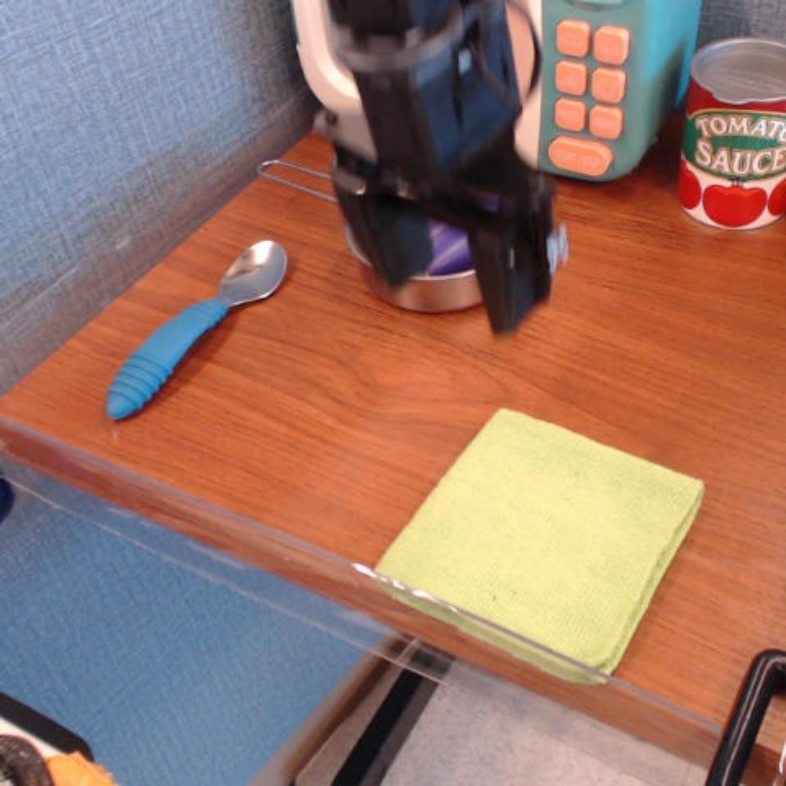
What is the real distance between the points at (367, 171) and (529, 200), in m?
0.079
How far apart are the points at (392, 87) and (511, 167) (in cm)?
4.5
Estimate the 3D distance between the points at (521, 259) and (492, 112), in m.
0.050
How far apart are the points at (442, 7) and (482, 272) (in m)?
0.084
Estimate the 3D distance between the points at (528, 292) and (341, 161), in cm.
8.5
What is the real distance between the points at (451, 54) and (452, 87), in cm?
1.0
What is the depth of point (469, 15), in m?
0.305
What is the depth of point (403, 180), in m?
0.329
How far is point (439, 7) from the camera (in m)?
0.296
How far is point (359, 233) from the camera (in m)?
0.369
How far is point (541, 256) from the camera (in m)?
0.325
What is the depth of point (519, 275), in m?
0.334
